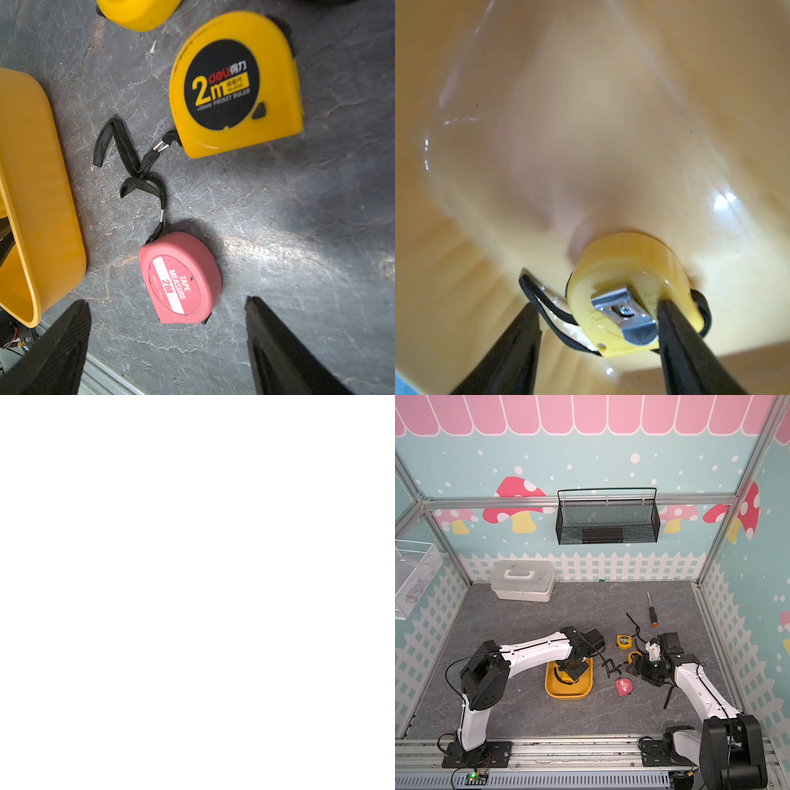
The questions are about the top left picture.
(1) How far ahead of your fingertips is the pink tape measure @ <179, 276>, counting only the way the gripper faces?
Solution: 49mm
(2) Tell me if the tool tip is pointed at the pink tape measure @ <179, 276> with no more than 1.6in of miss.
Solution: yes
